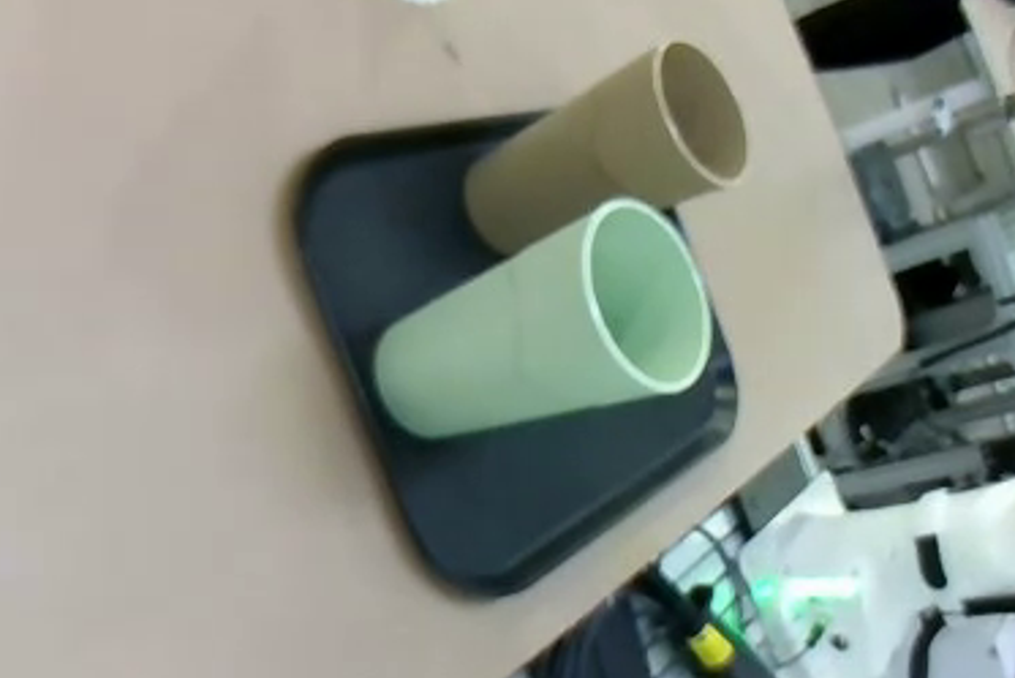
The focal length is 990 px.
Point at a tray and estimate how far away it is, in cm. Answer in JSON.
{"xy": [499, 505], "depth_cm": 54.9}
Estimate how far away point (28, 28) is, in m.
0.377
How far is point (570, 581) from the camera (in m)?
0.577
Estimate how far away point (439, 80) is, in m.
0.593
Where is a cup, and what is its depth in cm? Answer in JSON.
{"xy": [657, 132], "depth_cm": 49.6}
